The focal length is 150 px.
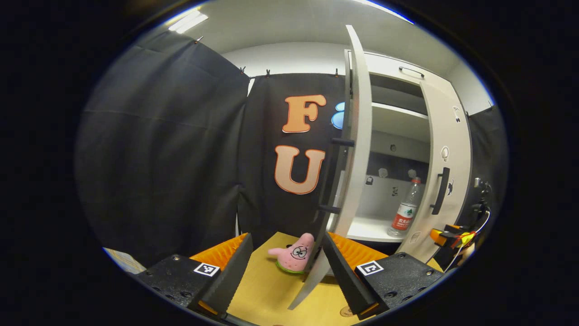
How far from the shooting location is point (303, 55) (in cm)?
92.2

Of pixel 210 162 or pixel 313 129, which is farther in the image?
pixel 313 129

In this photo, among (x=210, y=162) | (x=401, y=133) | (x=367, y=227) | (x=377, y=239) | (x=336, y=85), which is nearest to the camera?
(x=377, y=239)

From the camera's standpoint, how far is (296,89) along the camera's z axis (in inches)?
36.28

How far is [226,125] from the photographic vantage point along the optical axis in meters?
0.819

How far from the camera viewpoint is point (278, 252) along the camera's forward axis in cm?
57.6

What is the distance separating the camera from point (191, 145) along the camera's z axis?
610mm

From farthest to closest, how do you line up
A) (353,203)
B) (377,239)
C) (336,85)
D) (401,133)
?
(336,85), (401,133), (377,239), (353,203)

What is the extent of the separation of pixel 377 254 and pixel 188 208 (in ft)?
2.617

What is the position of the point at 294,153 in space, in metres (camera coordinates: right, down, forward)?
(0.034, -0.084, 0.885)

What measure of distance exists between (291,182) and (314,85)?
79.2 centimetres

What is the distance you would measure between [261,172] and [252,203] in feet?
0.800

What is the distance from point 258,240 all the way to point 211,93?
117.0 cm

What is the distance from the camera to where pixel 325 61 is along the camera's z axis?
87.1cm

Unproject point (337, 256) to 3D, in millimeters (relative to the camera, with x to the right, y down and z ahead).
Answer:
(40, 83, 90)

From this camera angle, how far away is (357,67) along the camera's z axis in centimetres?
14.0

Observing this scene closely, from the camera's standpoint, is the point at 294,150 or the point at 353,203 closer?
the point at 353,203

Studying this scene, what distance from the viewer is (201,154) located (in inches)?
26.52

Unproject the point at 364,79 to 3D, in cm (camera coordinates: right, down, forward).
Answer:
(9.8, -12.6, 13.7)

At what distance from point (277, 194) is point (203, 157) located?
1.685 ft

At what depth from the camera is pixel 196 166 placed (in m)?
0.645

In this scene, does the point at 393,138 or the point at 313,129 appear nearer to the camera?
the point at 393,138

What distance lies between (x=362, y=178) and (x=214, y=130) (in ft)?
2.688
